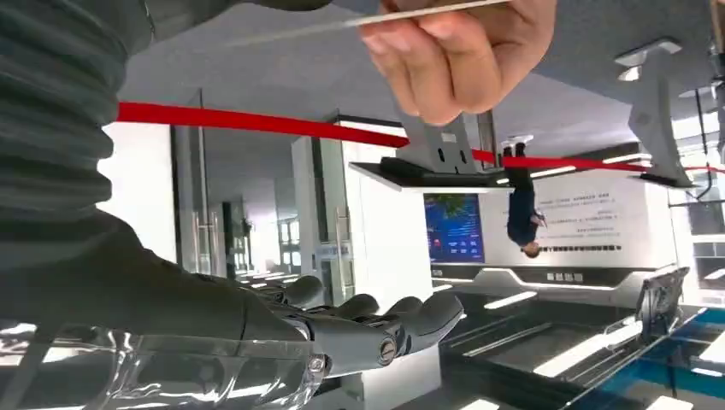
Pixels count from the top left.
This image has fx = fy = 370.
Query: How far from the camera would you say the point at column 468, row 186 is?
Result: Looks like 3.7 feet.
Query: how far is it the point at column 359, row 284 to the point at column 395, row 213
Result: Just about 2.6 feet.
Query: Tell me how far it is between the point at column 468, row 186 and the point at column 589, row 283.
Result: About 22.1 feet.
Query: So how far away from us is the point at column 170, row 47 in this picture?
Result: Estimated at 6.9 feet.
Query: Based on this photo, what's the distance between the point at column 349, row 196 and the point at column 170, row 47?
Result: It's about 5.8 feet.
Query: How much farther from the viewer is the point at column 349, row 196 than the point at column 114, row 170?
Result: By about 2.2 feet.
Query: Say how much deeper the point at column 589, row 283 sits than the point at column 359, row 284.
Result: 10.8 feet behind.
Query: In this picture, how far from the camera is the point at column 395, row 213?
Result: 11.9 feet or so.
